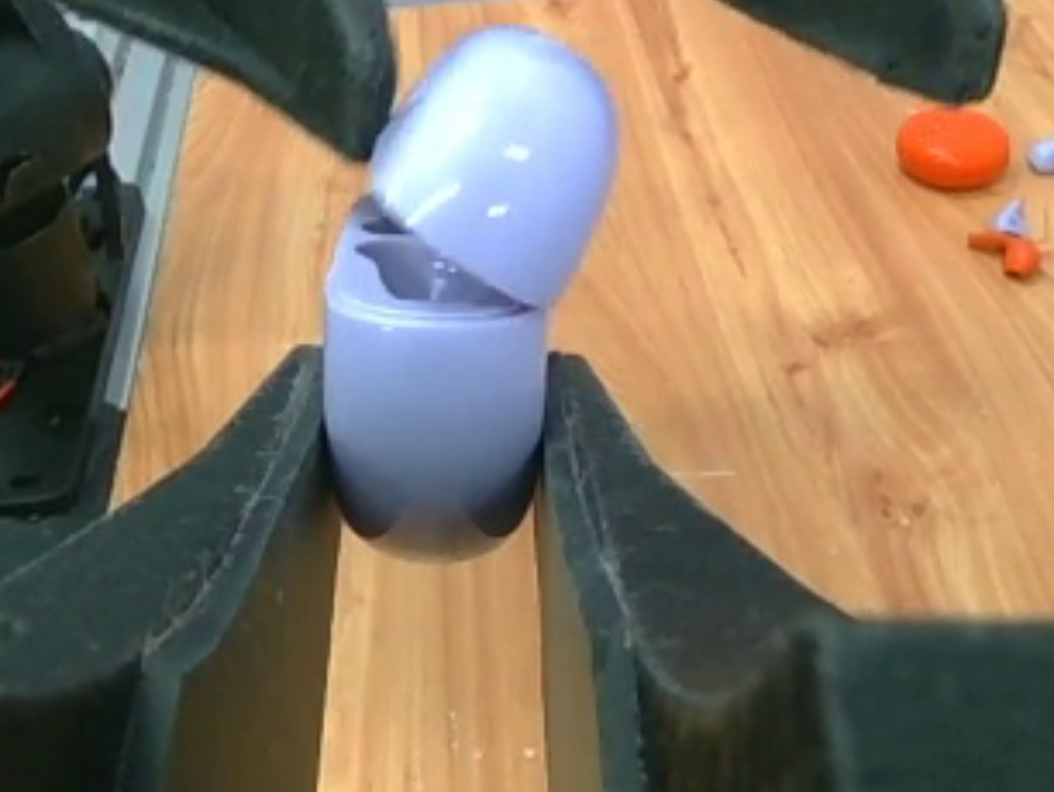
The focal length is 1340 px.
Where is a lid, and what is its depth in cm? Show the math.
Pixel: (497, 156)
Edges: (445, 255), (577, 57)
Apparent size = √((577 - 445)² + (255 - 57)²) = 238 px
Physical size ≈ 2.2 cm
Distance = focal length × physical size / apparent size = 1340 × 2.2 / 238 = 12.4 cm
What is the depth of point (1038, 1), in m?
0.733
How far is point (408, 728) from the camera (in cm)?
39.8
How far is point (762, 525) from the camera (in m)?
0.452
